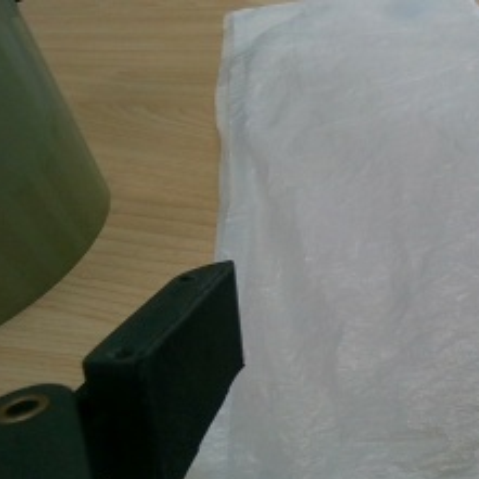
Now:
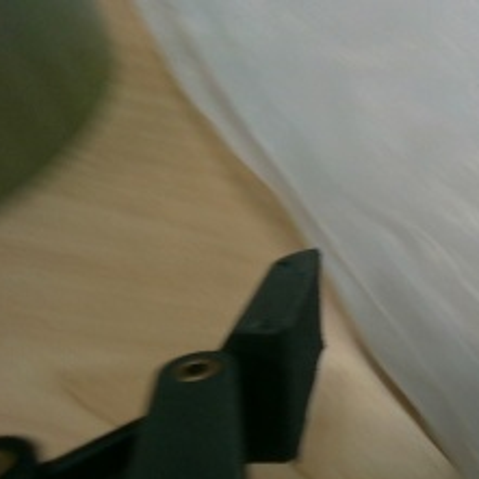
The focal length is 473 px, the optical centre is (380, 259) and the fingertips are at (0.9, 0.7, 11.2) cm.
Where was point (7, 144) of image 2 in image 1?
[14, 276]
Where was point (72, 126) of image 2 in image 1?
[69, 260]
